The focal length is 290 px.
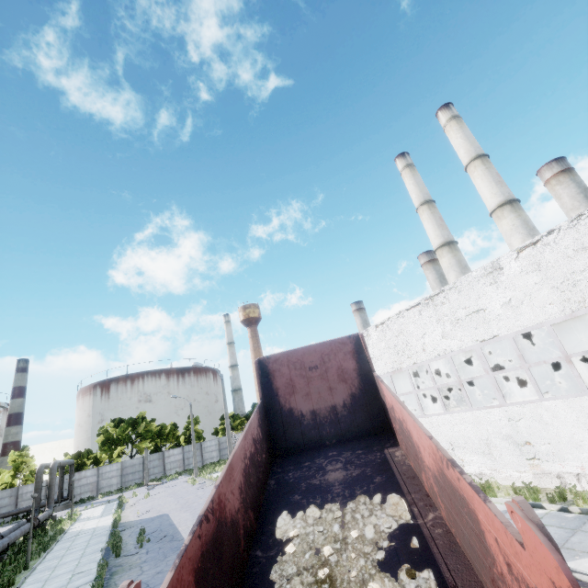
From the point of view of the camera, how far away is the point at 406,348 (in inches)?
603

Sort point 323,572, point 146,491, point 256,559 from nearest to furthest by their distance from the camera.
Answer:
point 323,572 → point 256,559 → point 146,491

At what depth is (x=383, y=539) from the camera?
13.5 ft

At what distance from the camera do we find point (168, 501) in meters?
24.9

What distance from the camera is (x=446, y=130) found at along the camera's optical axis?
112 ft

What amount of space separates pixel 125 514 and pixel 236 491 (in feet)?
87.9

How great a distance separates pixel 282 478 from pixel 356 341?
3846mm

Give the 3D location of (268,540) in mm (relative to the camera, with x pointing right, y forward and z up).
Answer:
(-404, 4699, -3943)

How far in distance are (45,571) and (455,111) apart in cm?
4957

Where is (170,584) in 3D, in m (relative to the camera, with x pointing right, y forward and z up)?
(-1.13, 2.70, -2.67)

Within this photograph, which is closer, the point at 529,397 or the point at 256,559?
the point at 256,559

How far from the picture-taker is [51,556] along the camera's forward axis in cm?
1650

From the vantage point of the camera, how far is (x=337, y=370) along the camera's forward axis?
26.3ft

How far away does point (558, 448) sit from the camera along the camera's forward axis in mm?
9906

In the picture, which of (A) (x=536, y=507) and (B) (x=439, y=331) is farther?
(B) (x=439, y=331)

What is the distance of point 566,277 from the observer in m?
9.70

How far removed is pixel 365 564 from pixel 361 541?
1.18ft

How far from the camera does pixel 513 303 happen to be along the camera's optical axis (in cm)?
1105

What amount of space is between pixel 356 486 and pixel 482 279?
1015 cm

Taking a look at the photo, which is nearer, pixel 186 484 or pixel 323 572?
pixel 323 572

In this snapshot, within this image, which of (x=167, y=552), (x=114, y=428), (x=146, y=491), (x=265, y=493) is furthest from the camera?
(x=114, y=428)

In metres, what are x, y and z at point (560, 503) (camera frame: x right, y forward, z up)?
(8.11, 8.93, -6.35)

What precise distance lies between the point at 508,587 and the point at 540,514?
8.82 metres
